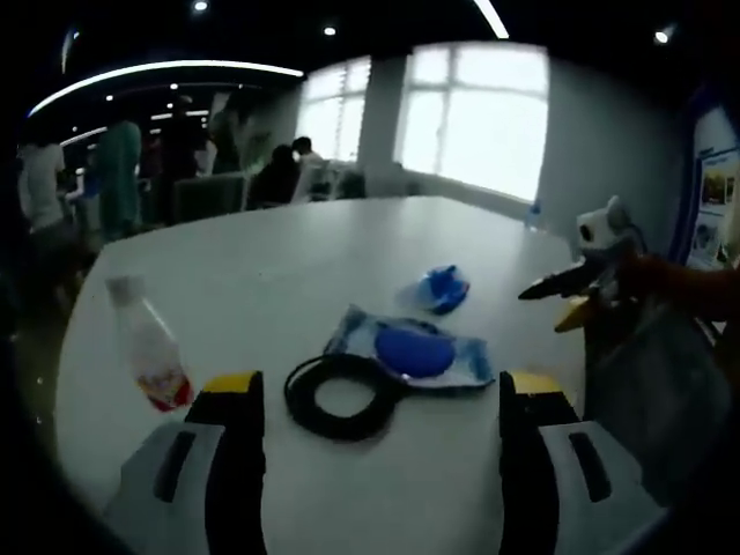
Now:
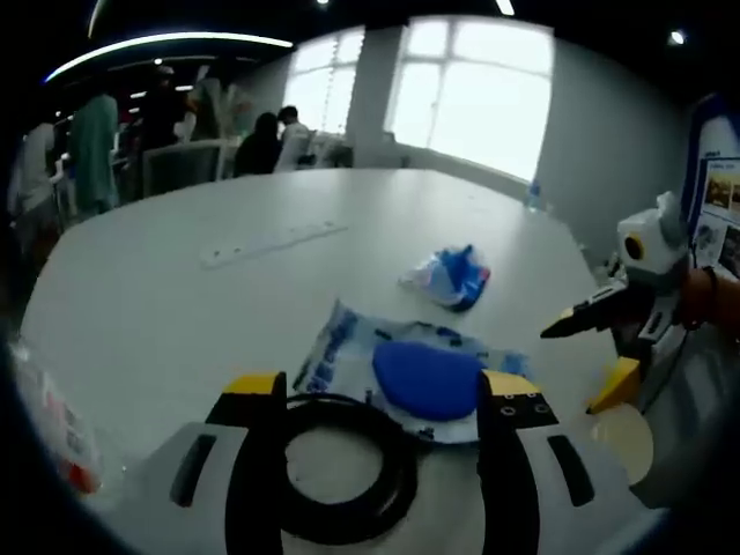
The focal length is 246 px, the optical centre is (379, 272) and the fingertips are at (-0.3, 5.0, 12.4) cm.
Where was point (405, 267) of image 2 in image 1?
[406, 281]
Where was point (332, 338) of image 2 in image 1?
[348, 326]
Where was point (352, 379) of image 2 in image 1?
[360, 350]
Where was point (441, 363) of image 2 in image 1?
[423, 343]
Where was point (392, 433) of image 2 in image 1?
[384, 378]
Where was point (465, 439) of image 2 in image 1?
[434, 386]
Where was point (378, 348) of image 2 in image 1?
[380, 333]
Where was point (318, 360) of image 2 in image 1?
[339, 337]
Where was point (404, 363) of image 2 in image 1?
[397, 342]
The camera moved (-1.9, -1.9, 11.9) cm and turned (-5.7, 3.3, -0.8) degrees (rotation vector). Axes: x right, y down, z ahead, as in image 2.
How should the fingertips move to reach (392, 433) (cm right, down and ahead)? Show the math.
In image 1: (384, 378)
Lens distortion: too large to triangulate
Depth ≈ 13.3 cm
Right of the camera ≈ 0.8 cm
Down from the camera ≈ 10.3 cm
Offset = (right, down, depth) − fingertips = (0.8, 10.3, 13.3) − (-0.3, 5.0, 12.4) = (1.1, 5.3, 0.9) cm
Would the fingertips close on that exact spot? no
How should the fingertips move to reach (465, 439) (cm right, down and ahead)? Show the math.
In image 1: (434, 386)
Lens distortion: too large to triangulate
Depth ≈ 14.1 cm
Right of the camera ≈ 6.3 cm
Down from the camera ≈ 12.3 cm
Offset = (right, down, depth) − fingertips = (6.3, 12.3, 14.1) − (-0.3, 5.0, 12.4) = (6.6, 7.3, 1.7) cm
Would the fingertips close on that exact spot? no
